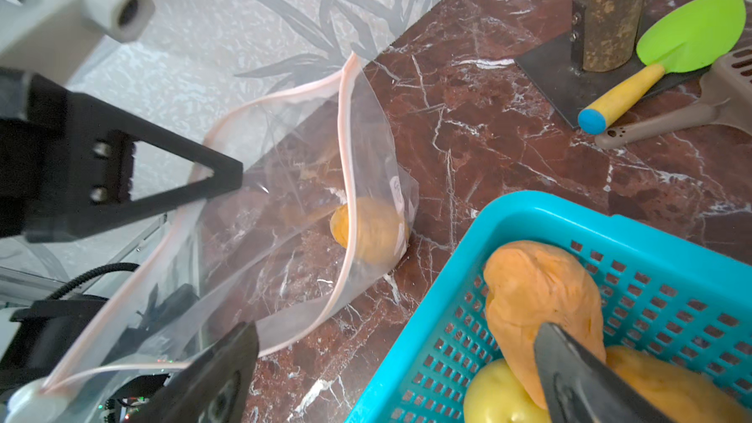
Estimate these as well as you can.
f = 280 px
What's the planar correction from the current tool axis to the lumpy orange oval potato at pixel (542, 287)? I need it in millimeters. To line the gripper up with the lumpy orange oval potato at pixel (542, 287) in its own frame, it should move 77 millimeters to the right and 29 millimeters down.
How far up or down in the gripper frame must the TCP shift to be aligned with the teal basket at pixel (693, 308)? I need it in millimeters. The gripper's vertical error to the teal basket at pixel (693, 308), expressed in its own frame, is 30 millimeters down.
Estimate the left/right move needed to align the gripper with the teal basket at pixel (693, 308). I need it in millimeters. It's 147 millimeters to the right.
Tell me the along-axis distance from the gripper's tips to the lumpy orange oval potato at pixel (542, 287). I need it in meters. 0.047 meters or so.
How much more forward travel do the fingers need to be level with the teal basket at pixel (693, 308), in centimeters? The teal basket at pixel (693, 308) is 3.6 centimeters ahead.
